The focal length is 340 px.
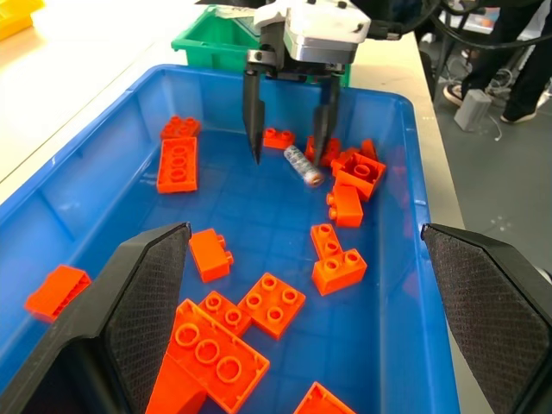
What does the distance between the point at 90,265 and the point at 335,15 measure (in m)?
0.215

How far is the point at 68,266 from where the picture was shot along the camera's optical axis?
22.0cm

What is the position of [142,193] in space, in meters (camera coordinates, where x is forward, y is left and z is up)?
(0.272, 0.107, 0.012)

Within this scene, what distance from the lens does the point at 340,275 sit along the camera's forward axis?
0.674ft

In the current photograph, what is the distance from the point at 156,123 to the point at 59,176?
4.79 inches

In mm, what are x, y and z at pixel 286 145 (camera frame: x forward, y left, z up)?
(313, -10, 58)

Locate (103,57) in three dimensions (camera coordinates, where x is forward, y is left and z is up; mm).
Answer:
(477, 244, 215)

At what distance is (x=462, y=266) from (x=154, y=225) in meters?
0.214

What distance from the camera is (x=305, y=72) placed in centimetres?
25.1

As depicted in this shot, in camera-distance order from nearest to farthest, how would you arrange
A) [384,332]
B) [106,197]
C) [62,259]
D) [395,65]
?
[384,332] < [62,259] < [106,197] < [395,65]

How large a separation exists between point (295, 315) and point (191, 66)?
0.242 metres

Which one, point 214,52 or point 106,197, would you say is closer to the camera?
point 106,197

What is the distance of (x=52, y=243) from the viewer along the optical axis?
209 millimetres

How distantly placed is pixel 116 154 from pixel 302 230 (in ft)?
0.506

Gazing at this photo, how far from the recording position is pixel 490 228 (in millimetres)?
1212

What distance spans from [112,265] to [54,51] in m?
0.558

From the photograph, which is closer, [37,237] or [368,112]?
[37,237]

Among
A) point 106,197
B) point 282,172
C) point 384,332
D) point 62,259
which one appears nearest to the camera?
point 384,332

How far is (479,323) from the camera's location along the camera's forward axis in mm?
74

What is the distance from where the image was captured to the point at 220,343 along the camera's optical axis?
6.98 inches

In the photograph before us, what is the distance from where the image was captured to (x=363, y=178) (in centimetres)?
26.4

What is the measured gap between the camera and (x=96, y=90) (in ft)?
1.319

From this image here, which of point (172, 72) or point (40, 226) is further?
point (172, 72)
